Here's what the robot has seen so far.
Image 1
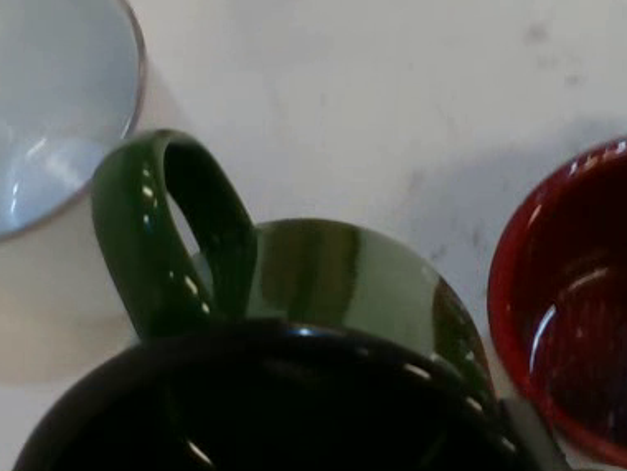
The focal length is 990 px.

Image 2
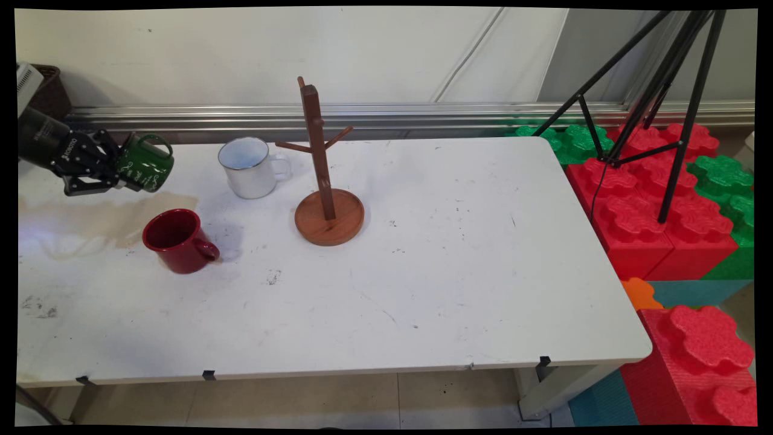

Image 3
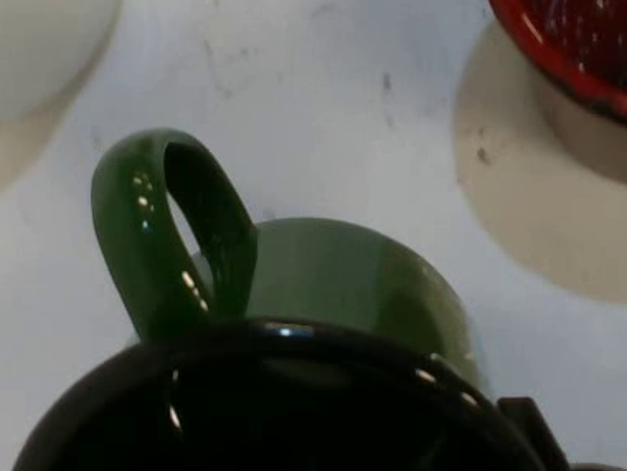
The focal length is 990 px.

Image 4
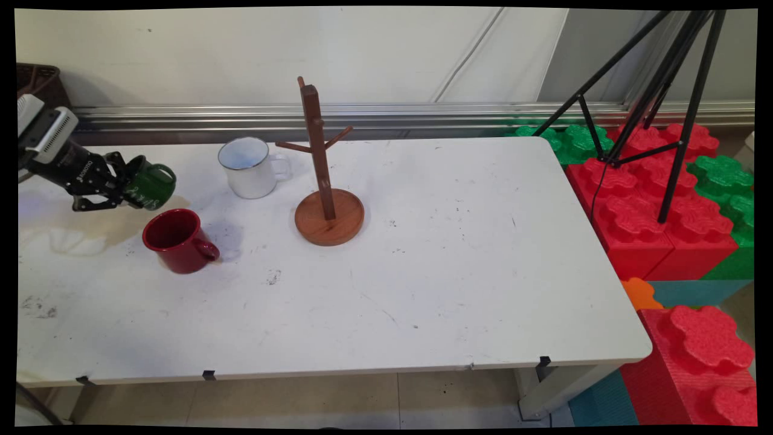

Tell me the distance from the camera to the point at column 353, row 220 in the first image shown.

Roughly 39.1 cm.

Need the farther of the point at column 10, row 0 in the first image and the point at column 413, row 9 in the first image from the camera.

The point at column 413, row 9 in the first image.

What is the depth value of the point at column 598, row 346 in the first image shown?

Roughly 35.1 cm.

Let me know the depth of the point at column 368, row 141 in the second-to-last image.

Roughly 29.9 cm.

